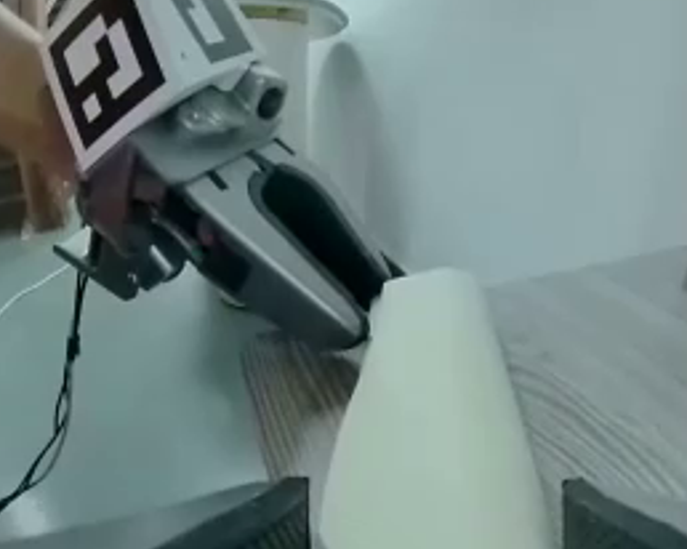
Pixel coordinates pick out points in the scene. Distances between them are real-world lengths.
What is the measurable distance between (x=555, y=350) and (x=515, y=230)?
1.651 ft

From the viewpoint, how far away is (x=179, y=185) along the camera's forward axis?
0.526 ft

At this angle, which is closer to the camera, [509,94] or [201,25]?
[201,25]

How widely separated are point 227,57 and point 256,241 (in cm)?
8.3

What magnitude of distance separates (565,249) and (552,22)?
34.8 cm

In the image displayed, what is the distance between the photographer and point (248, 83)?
0.188 metres

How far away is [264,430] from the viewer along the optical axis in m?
0.161

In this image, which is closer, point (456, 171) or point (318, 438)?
point (318, 438)

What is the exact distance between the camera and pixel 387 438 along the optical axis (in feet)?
0.364

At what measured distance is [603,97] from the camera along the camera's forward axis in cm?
43.3

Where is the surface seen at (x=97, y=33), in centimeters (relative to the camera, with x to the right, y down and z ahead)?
(-10.2, -9.5, 14.2)

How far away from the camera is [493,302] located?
24.6cm

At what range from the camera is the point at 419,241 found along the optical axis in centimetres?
100.9

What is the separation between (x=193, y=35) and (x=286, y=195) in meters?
0.098

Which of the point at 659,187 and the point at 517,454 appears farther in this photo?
the point at 659,187

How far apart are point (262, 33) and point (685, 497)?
1.028 m

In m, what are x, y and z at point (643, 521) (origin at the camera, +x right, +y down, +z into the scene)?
(0.052, 0.045, 0.052)

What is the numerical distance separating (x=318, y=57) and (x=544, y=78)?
1.373m

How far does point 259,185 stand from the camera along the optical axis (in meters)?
0.196

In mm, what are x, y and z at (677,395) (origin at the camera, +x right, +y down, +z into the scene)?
(168, 63, 155)

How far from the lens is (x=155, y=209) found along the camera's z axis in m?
0.177

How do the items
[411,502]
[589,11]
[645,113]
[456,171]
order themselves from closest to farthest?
[411,502], [645,113], [589,11], [456,171]

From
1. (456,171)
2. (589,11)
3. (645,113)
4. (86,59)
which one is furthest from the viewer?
(456,171)
